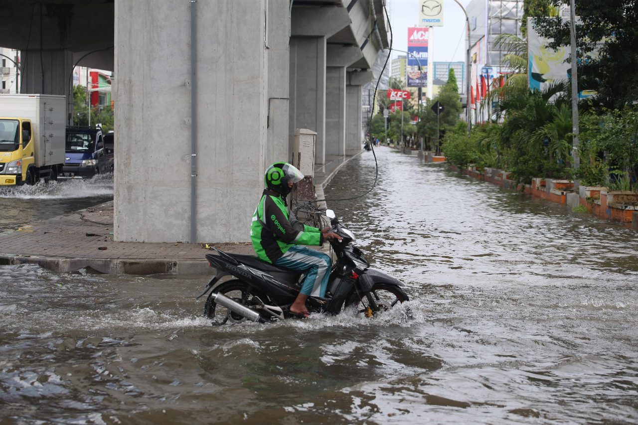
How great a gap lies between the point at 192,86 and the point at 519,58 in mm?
30932

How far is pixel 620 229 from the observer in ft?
49.1

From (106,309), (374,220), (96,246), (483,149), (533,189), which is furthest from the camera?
(483,149)

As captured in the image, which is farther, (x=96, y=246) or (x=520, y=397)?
(x=96, y=246)

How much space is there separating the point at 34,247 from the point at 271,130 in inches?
319

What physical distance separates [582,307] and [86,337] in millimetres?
4956

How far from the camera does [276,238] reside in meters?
7.04

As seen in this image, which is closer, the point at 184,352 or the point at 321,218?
the point at 184,352

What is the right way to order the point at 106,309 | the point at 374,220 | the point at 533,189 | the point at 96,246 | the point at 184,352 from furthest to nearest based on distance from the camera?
the point at 533,189 > the point at 374,220 > the point at 96,246 > the point at 106,309 > the point at 184,352

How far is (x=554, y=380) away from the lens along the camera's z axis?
5.70 m

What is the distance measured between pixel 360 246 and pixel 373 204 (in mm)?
7384

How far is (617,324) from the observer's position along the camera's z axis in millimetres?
7508

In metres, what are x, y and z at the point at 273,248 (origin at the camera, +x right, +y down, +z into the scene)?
(-0.40, 0.32, 7.05)

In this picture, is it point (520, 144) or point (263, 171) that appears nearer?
point (263, 171)

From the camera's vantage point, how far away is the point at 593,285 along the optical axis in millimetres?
9547

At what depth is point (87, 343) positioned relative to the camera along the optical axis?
6.50 m

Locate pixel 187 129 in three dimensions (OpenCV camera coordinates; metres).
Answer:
(-1.92, -1.21, 11.60)

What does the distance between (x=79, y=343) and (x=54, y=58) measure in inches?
1298

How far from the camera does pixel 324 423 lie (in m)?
4.79

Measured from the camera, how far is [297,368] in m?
5.91

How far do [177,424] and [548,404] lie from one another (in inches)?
93.3

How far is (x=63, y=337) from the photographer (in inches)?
263

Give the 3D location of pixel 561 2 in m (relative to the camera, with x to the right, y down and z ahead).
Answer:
(8.02, -6.94, 26.33)
